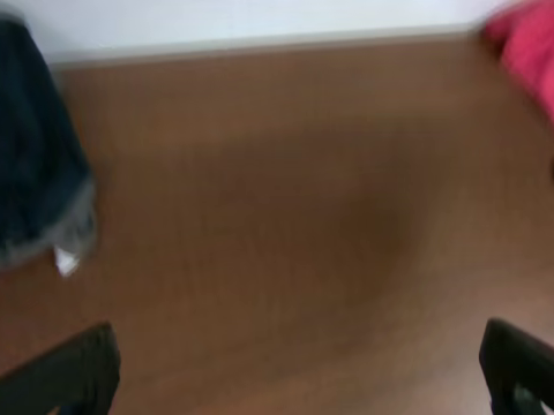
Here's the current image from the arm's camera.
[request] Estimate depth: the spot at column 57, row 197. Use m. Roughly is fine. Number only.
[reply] 0.35
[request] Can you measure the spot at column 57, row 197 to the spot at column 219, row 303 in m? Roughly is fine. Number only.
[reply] 0.18
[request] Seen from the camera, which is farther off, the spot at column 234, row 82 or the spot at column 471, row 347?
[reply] spot at column 234, row 82
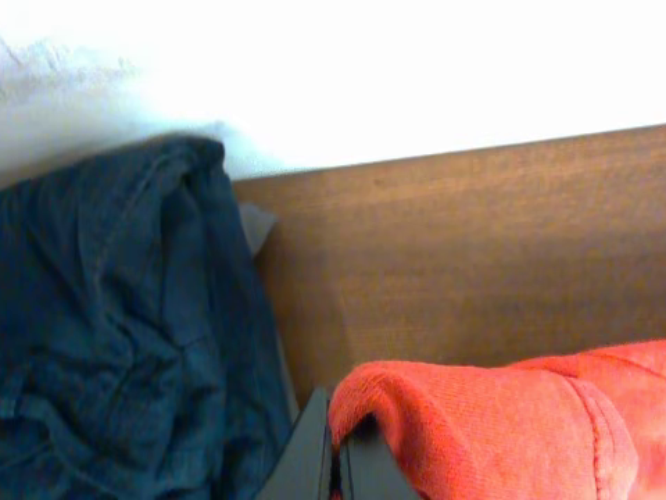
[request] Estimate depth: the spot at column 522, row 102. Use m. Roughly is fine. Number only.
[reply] 0.26
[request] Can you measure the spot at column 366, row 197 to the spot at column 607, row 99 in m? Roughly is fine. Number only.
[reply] 0.15
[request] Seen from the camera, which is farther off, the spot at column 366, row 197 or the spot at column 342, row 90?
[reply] spot at column 366, row 197
